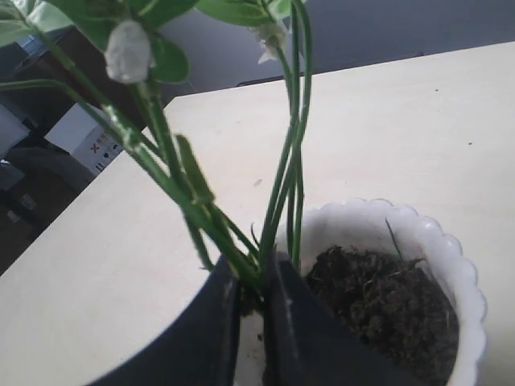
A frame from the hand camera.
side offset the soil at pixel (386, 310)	right 2 inches
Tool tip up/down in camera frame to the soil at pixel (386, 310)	down
